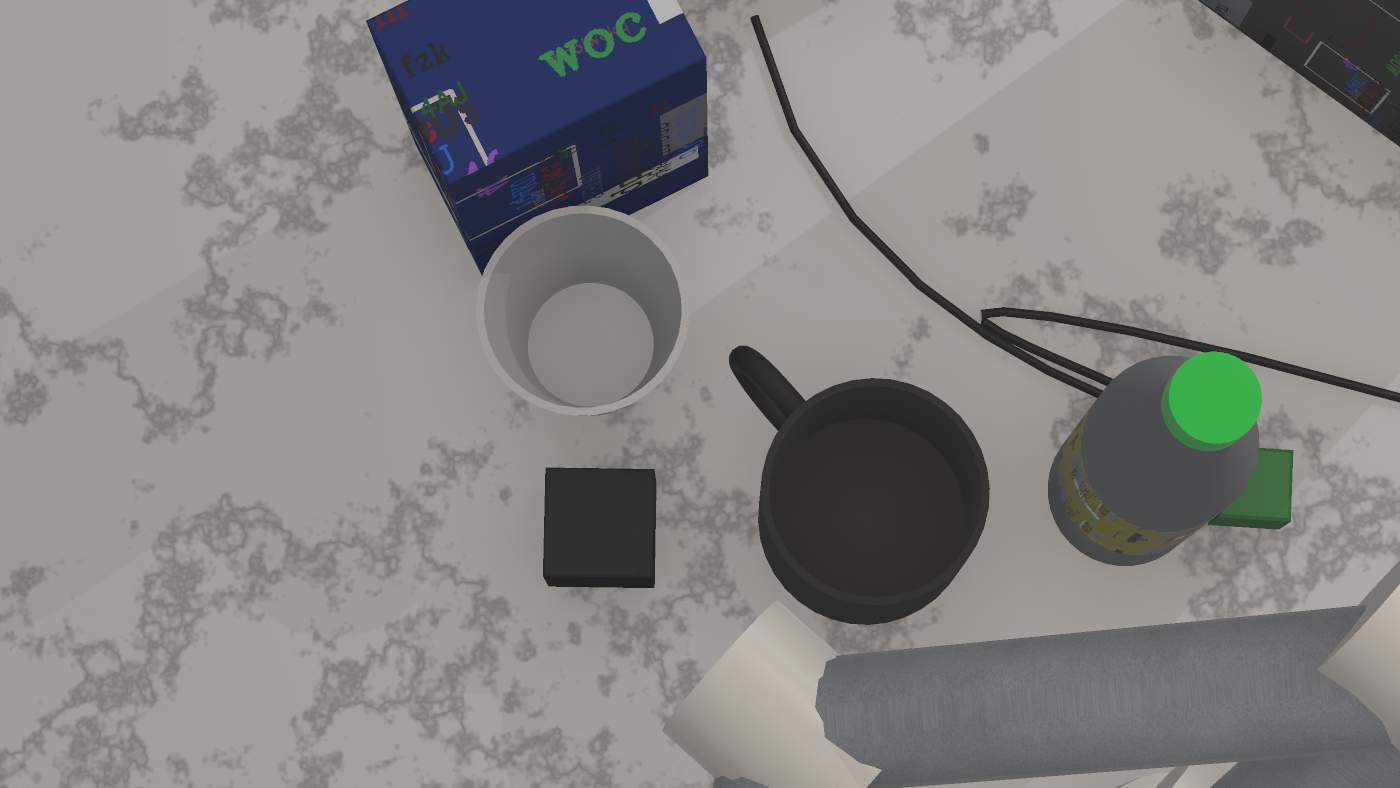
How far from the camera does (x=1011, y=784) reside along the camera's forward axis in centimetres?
121.3

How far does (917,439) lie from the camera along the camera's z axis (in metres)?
1.231

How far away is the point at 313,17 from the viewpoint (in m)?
1.264

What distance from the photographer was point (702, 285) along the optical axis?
124.6cm

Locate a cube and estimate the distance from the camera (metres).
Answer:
(599, 527), 1.188 metres

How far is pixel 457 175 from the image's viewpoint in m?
1.068

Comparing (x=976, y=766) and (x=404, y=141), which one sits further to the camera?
(x=404, y=141)

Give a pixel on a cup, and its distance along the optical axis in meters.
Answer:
[582,310], 1.240 meters

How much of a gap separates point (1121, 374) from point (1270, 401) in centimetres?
16.0

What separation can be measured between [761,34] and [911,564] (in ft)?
0.729

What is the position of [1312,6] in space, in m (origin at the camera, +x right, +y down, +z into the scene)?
(0.233, -0.147, 1.185)

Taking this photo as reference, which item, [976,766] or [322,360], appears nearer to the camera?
[976,766]

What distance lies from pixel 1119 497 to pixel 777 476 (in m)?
0.182

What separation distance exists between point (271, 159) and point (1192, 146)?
370 millimetres

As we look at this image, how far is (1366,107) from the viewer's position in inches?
48.78

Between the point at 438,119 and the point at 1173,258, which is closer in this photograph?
the point at 438,119

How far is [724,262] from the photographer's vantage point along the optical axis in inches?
49.10

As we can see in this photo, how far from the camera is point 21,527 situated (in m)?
1.232

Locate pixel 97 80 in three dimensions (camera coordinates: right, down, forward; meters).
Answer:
(-0.243, -0.127, 1.261)
